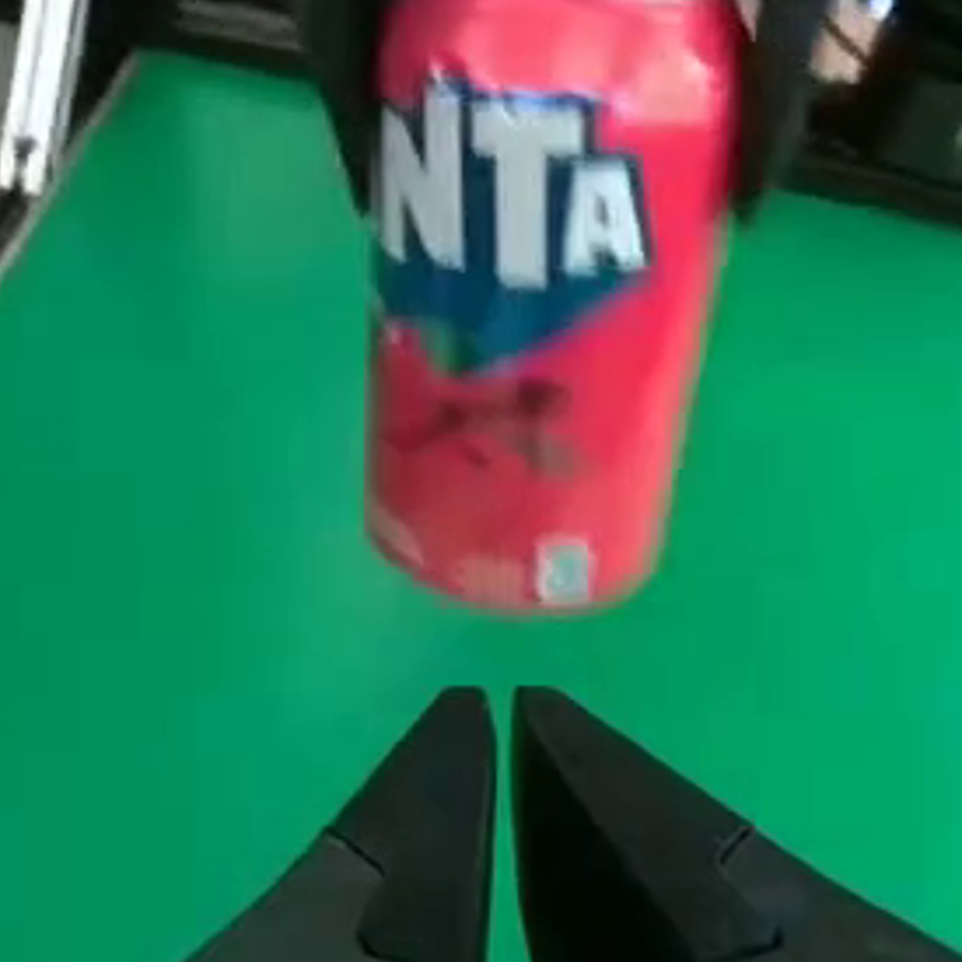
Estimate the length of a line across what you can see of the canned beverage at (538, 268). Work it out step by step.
True span ≈ 6.0 cm
Edge pixels: (374, 252), (712, 286)
Apparent span = √((712 − 374)² + (286 − 252)²) = 340 px
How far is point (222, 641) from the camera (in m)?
0.357
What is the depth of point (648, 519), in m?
0.226
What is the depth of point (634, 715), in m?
0.357
